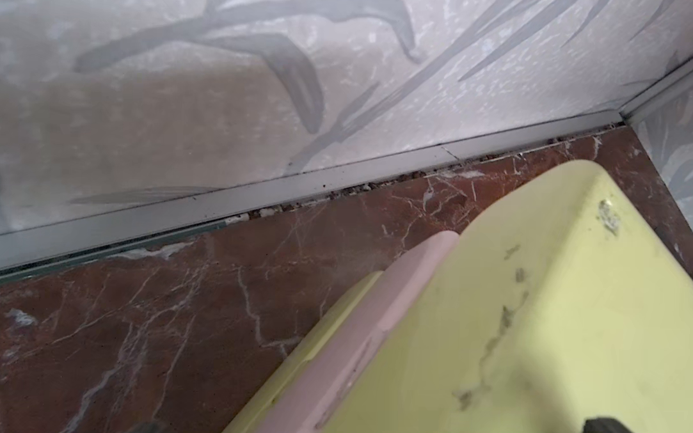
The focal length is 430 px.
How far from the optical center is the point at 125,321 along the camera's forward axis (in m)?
0.28

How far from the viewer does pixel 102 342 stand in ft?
0.90

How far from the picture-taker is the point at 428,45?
297 mm

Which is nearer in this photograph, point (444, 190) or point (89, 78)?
point (89, 78)

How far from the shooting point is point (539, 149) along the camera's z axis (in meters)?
0.52

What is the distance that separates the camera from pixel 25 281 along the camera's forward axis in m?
0.27

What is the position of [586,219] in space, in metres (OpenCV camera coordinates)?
(0.080, 0.001, 0.138)

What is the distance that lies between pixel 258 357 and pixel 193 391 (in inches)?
1.72

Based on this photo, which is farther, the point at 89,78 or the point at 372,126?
the point at 372,126

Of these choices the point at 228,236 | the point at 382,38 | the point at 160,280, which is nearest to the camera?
the point at 382,38

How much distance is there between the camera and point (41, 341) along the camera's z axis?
0.26 metres

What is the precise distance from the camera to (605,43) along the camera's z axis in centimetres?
42.6

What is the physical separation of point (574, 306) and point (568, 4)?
0.968 ft

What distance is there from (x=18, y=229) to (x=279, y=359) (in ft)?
0.61

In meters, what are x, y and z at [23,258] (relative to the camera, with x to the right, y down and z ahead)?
(-0.199, 0.024, 0.283)

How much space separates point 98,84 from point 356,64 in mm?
148

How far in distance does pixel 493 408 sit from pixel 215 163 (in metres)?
0.27

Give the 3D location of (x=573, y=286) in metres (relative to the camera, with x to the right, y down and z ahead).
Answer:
(0.067, 0.019, 0.122)

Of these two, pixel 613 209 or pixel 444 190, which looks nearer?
pixel 613 209

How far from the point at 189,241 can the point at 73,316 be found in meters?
0.08

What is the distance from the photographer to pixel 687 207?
65.6cm

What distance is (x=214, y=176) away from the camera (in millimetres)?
336

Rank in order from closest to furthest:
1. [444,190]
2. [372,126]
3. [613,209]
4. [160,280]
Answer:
[613,209], [160,280], [372,126], [444,190]
